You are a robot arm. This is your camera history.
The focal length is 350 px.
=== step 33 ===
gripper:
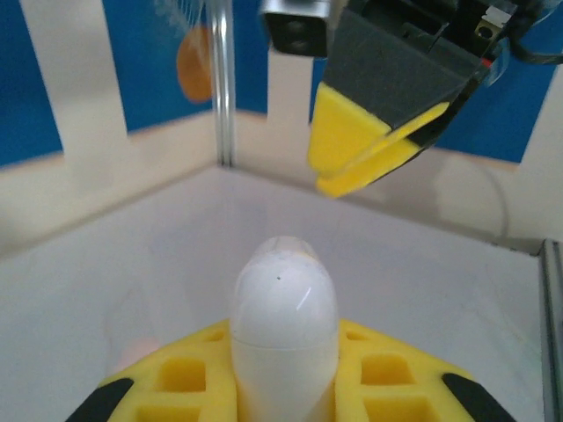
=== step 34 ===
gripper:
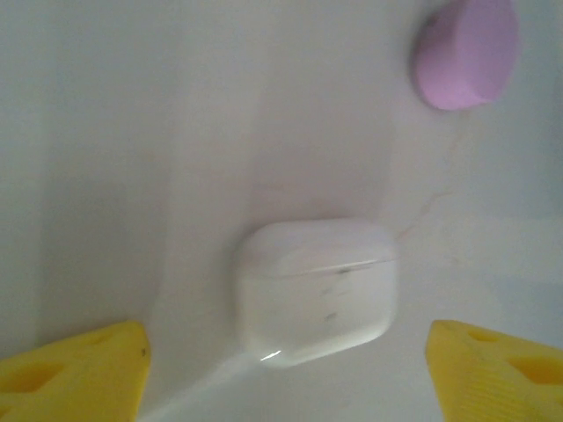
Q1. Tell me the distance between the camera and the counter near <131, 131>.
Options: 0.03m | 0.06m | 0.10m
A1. 0.10m

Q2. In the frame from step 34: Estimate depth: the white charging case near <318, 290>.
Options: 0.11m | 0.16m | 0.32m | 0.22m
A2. 0.11m

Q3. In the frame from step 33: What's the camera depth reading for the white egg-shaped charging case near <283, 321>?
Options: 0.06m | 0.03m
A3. 0.06m

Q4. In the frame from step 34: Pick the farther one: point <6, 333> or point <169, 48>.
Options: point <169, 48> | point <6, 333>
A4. point <169, 48>

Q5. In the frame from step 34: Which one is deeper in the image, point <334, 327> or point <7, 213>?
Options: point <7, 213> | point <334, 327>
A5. point <334, 327>

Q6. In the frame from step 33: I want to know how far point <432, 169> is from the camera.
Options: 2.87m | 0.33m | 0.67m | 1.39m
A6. 0.67m

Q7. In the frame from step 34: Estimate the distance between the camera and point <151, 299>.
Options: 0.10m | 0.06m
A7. 0.10m

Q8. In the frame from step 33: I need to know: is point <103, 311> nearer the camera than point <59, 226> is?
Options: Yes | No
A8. Yes

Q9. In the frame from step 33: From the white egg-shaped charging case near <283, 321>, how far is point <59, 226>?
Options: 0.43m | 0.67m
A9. 0.67m

